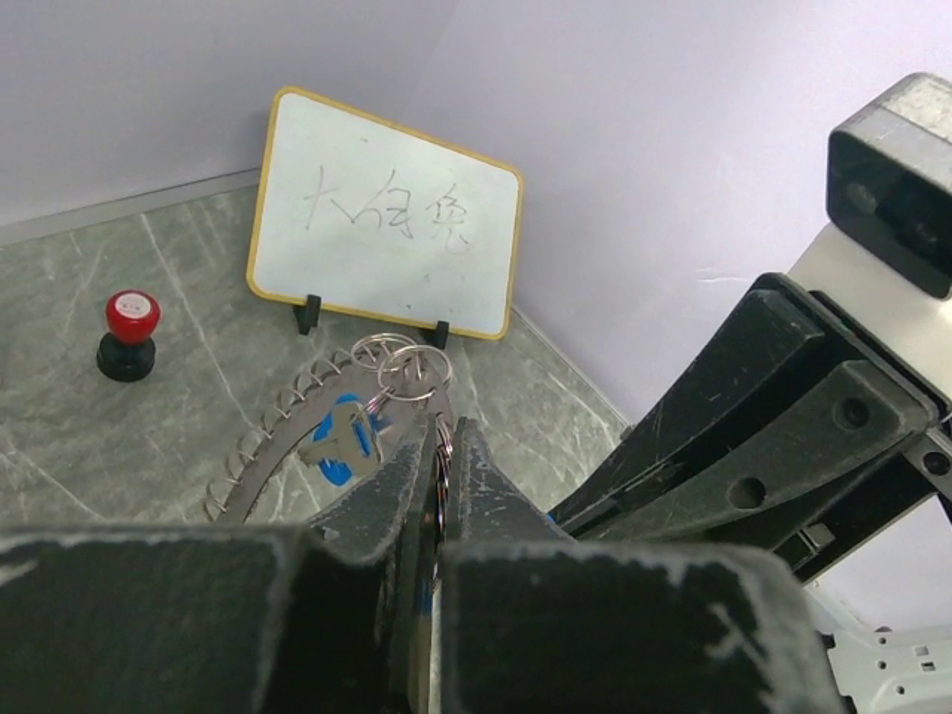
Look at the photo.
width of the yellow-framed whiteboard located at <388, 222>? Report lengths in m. Looks like 0.211 m.
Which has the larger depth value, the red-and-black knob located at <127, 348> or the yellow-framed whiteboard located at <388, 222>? It's the yellow-framed whiteboard.
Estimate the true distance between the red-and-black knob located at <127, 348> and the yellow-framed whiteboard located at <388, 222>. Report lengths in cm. Looks like 28.5 cm.
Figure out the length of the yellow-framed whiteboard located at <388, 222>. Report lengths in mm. I'd say 300 mm.
